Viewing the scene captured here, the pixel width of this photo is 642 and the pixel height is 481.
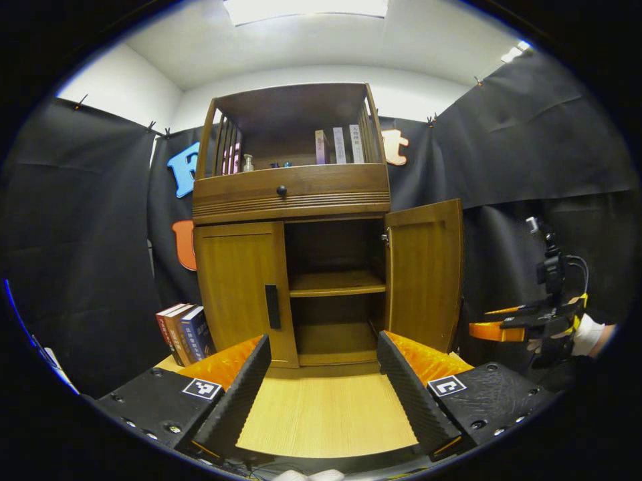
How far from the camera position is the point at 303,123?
2.628 ft

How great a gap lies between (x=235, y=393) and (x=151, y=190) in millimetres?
1267

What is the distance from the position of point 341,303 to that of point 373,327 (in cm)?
20.2

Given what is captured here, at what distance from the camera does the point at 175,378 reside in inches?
2.44

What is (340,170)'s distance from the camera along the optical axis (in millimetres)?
528

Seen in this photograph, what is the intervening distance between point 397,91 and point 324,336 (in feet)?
5.490

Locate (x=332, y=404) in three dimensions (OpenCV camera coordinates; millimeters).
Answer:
(25, 494, 408)

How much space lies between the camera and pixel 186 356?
0.537m

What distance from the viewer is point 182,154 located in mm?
947

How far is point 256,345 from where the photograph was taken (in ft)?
0.401

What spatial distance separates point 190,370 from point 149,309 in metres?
1.115

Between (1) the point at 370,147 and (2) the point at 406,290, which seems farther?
(1) the point at 370,147

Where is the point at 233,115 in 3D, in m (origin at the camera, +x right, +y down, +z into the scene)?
(-0.353, -0.571, 0.668)

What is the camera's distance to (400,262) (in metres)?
0.461

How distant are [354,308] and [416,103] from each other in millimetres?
1488

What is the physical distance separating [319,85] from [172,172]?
94.8 centimetres

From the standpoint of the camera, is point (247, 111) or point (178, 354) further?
point (247, 111)

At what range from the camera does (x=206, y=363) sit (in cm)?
9.0

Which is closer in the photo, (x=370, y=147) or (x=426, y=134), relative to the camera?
(x=370, y=147)

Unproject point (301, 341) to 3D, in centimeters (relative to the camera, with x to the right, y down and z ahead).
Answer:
(-7.5, 44.0, 73.4)

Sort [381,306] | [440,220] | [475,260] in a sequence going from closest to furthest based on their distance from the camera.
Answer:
[440,220] → [381,306] → [475,260]

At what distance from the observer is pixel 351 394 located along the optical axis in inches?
17.81

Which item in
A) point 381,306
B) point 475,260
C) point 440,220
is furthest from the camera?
point 475,260
